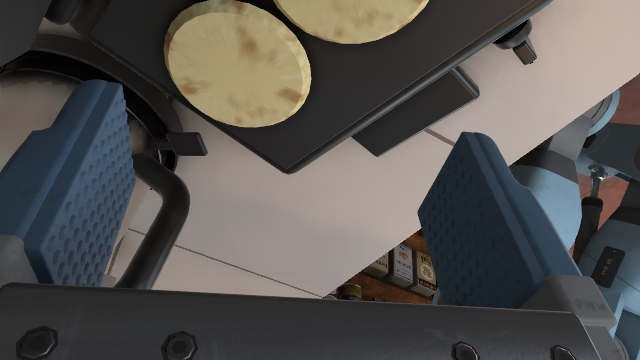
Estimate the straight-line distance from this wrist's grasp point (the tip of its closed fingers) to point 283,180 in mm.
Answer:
320

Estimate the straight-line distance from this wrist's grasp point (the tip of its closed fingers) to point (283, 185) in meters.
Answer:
0.33

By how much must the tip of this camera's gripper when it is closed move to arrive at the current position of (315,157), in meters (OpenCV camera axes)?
(0.004, -0.012, 0.228)

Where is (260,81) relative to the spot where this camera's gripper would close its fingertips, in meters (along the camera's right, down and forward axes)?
(-0.032, -0.059, 0.154)

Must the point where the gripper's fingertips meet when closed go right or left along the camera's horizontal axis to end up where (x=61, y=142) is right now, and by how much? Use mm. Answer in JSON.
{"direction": "left", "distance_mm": 46}

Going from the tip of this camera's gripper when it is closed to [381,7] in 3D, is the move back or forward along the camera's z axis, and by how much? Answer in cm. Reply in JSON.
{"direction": "forward", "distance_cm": 10.7}

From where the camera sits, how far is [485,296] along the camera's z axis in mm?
106

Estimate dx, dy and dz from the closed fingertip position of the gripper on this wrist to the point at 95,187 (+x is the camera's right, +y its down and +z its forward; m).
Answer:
(-0.042, 0.008, -0.036)

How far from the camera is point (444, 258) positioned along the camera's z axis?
5.09 inches

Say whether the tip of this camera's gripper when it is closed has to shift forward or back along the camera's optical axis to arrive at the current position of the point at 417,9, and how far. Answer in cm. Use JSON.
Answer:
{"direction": "forward", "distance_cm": 10.6}

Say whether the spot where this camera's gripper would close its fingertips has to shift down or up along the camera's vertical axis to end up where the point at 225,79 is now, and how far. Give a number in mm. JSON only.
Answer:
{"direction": "up", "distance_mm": 61}

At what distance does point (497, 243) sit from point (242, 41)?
210mm

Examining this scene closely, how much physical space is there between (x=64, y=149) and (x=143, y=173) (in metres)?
0.27

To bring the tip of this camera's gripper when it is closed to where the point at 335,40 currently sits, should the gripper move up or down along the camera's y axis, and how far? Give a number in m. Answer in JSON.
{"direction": "up", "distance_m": 0.077}

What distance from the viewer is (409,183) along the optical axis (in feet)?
1.42

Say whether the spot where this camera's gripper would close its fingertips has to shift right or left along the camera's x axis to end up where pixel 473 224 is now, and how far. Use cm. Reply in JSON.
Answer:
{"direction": "right", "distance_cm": 4.9}

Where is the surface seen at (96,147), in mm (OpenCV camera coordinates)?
(-49, -7, 93)

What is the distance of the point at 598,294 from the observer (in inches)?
3.50

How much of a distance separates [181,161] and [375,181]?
0.20 m

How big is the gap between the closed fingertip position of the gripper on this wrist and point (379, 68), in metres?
0.17
